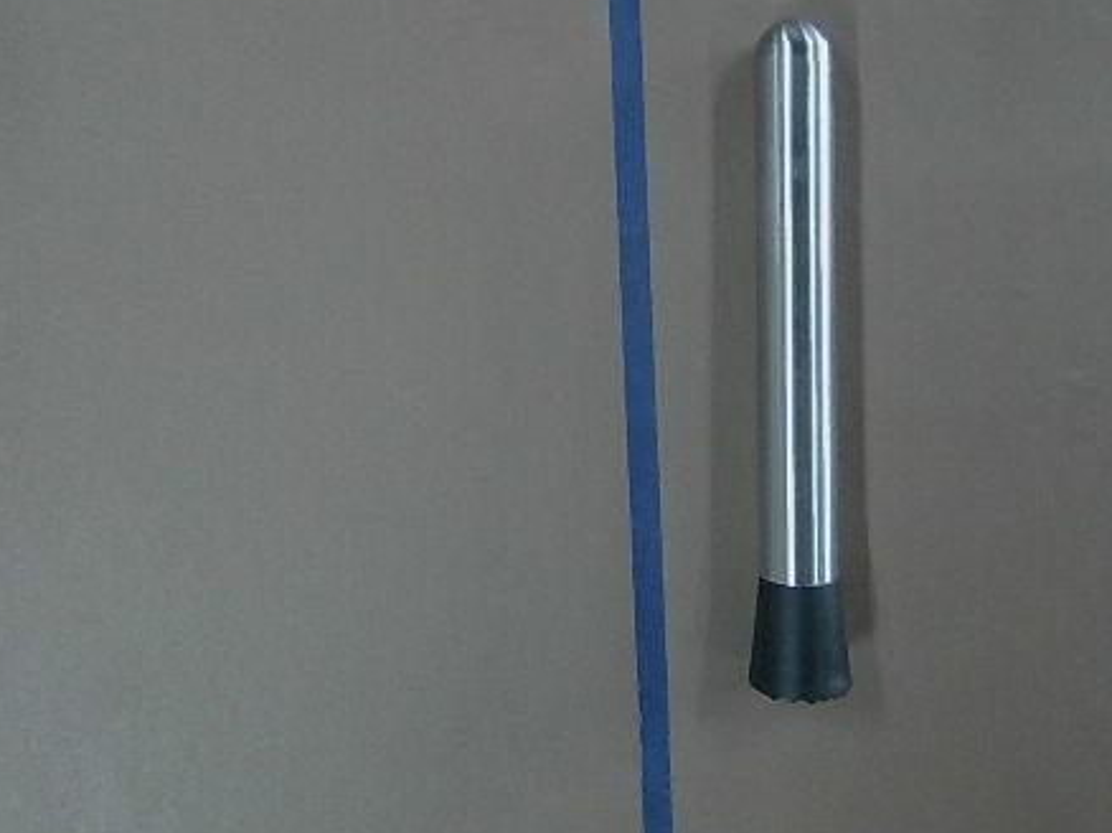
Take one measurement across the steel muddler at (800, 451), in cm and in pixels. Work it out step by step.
Physical size ≈ 21.0 cm
Edge pixels: (800, 24), (800, 702)
Size in the image = 702 - 24 = 678 px
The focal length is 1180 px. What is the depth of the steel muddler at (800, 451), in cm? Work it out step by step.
Depth = focal length × physical size / size in the image = 1180 × 21.0 / 678 = 36.5 cm
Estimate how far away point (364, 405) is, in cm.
37.8
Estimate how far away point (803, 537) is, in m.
0.37
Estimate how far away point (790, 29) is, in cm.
36.6
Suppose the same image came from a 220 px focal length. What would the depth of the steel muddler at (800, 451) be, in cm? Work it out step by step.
Depth = focal length × physical size / size in the image = 220 × 21.0 / 678 = 6.8 cm
